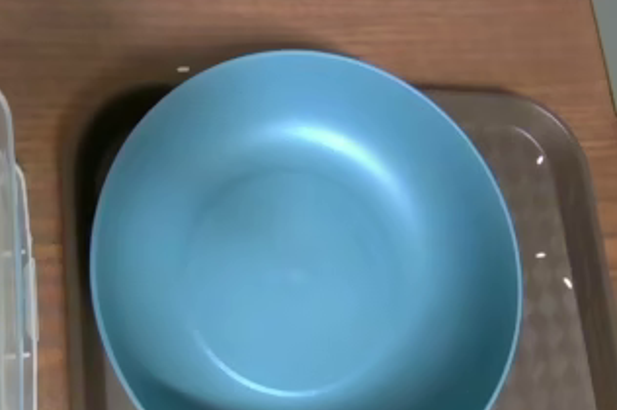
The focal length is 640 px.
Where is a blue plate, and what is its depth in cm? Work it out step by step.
Location: (305, 256)
Endpoints: (92, 277), (520, 277)
Span in pixels = 520 - 92 = 428 px
Actual span ~ 19.9 cm
Depth = focal length * actual span / span in pixels = 640 * 19.9 / 428 = 29.8 cm
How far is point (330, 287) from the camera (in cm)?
33.0
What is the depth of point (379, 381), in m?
0.323
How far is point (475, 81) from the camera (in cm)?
38.9
